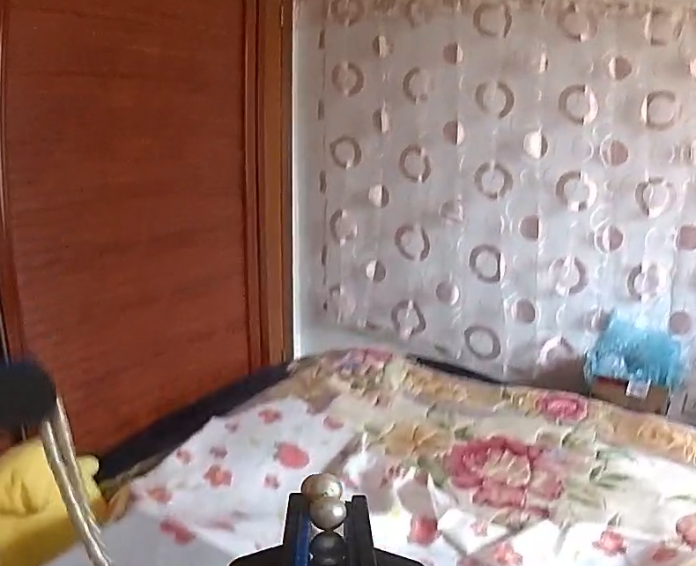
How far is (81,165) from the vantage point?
3.033ft

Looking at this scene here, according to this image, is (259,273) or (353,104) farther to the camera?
(353,104)

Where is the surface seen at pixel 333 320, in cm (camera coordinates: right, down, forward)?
(-6.6, 17.0, 247.1)

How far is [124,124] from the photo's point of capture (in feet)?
3.294

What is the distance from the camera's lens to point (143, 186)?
1.069m

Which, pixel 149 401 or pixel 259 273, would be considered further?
pixel 259 273

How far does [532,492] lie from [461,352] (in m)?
1.234

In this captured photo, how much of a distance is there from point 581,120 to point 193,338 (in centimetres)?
153.3

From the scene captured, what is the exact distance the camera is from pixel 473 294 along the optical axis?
6.998 feet

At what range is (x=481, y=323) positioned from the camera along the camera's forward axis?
7.020ft

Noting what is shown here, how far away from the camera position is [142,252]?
1089 mm

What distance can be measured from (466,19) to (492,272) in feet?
3.340

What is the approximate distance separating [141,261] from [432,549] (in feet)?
2.642

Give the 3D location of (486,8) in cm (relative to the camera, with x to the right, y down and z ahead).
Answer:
(53.6, -109.0, 188.3)

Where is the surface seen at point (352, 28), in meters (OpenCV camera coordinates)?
(0.029, -1.103, 2.161)

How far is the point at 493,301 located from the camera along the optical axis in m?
2.099

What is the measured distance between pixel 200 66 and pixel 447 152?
1165mm

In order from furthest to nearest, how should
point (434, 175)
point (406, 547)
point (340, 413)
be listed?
point (434, 175), point (340, 413), point (406, 547)

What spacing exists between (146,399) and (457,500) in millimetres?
700

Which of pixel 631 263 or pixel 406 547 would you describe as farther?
pixel 631 263

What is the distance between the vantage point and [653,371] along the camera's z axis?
67.70 inches

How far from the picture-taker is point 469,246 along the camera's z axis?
211.0 centimetres

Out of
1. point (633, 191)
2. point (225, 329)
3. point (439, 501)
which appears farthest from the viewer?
point (633, 191)
